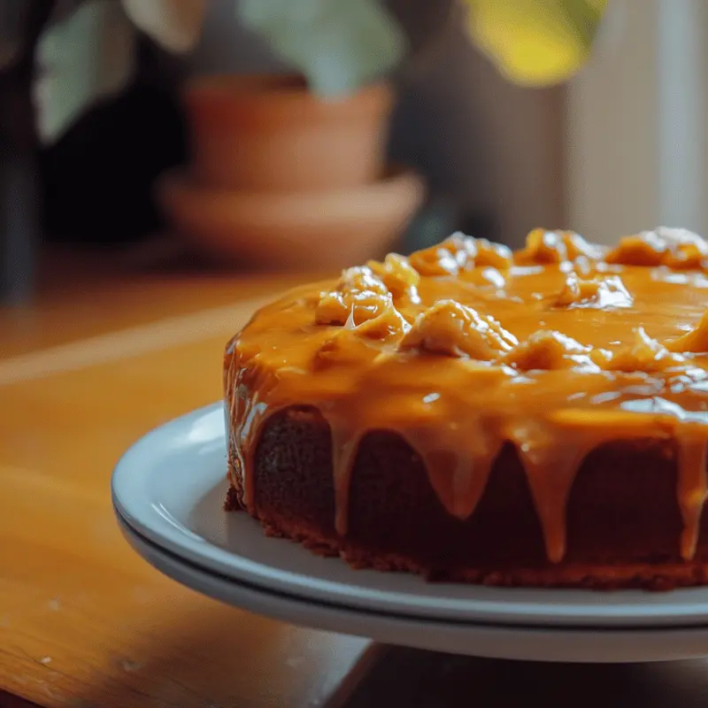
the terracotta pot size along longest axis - 11.3 cm
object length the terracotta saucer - 13.9 cm
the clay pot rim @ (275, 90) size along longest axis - 12.1 cm
